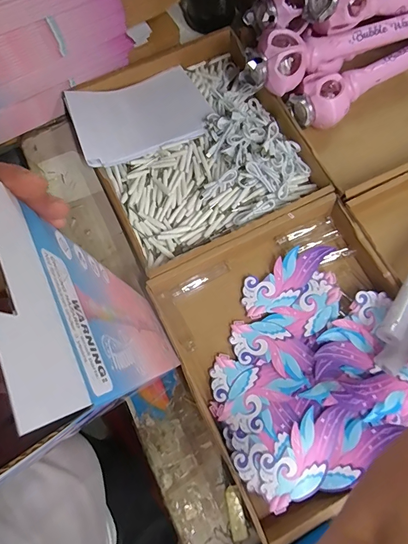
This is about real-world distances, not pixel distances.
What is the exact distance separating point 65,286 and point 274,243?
470 mm

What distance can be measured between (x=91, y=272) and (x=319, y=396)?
414 millimetres

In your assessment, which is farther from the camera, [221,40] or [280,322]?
[221,40]

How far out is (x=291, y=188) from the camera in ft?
2.079

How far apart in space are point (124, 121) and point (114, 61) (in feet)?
0.373

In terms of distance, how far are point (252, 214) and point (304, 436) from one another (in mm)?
336

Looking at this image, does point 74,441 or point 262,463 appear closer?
point 74,441

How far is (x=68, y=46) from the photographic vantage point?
556mm

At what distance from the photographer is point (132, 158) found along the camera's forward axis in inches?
24.07

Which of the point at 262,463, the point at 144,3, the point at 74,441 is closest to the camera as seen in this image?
the point at 74,441

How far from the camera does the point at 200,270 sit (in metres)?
0.583

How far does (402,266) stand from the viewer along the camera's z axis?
2.019 feet

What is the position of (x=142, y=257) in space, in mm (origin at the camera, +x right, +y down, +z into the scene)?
(-99, -25, 577)

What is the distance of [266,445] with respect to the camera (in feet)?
1.692

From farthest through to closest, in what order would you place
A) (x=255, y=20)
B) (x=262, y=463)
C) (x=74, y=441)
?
1. (x=255, y=20)
2. (x=262, y=463)
3. (x=74, y=441)

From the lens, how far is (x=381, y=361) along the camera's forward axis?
524 millimetres

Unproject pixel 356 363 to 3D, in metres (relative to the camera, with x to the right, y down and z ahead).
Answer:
(0.225, 0.134, 0.547)

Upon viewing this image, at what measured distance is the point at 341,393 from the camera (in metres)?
0.523

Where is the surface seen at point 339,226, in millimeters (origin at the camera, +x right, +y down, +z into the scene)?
(231, -79, 619)

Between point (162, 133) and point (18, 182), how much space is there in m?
0.496

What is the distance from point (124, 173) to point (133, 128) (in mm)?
83

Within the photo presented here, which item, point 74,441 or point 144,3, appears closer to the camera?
point 74,441

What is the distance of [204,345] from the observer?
0.579 metres
